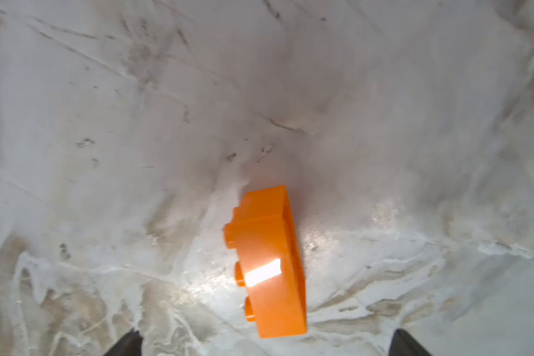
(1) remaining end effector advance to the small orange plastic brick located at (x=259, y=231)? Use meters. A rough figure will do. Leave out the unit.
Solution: 0.02
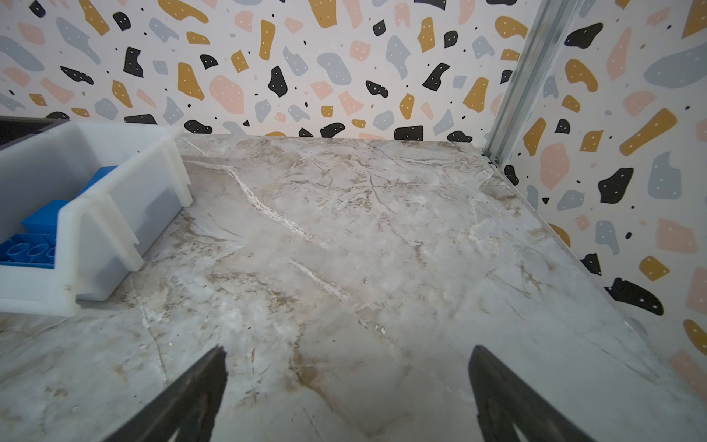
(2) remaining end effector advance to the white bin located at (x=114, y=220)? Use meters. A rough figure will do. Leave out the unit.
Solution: 0.11
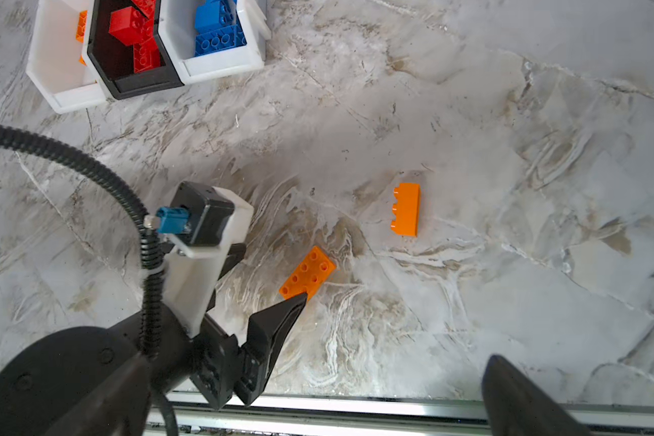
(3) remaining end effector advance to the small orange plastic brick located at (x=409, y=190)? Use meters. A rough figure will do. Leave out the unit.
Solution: 0.23
